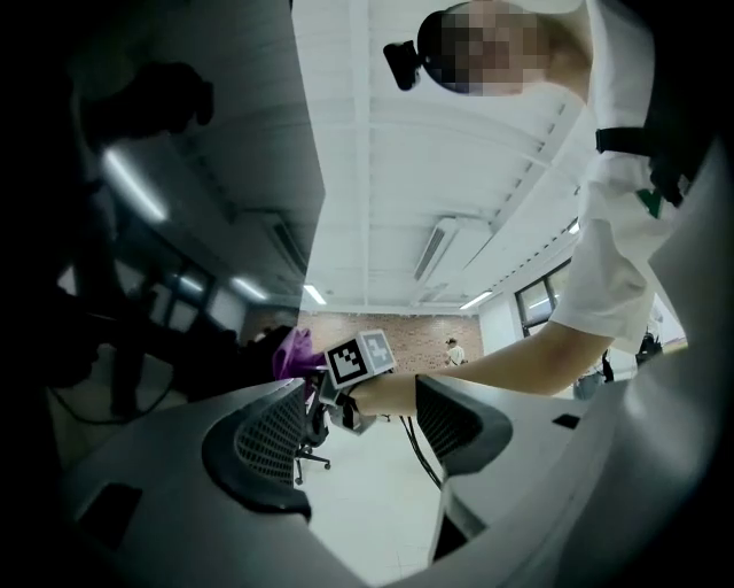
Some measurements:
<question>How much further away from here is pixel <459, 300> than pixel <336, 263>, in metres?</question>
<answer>1.32 m</answer>
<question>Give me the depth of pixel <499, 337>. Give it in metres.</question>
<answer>3.99 m</answer>
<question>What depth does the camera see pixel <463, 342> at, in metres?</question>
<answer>4.81 m</answer>
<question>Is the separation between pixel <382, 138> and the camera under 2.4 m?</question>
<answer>yes</answer>
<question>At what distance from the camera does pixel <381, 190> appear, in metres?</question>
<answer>1.79 m</answer>
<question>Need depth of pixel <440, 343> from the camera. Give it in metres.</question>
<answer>4.82 m</answer>
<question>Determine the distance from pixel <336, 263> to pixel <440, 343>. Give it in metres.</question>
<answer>3.83 m</answer>
